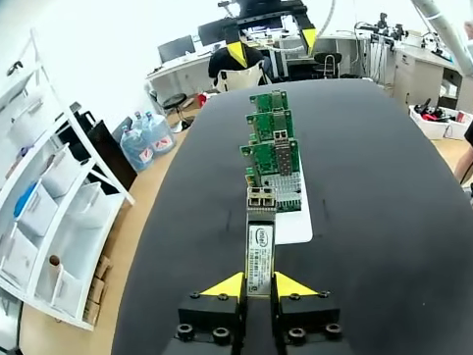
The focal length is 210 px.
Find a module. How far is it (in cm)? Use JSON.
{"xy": [271, 152], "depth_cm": 22.7}
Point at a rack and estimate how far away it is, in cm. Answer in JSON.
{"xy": [89, 243], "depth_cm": 115.3}
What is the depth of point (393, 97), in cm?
175.8
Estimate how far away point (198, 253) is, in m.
0.319
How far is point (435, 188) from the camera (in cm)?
29.8
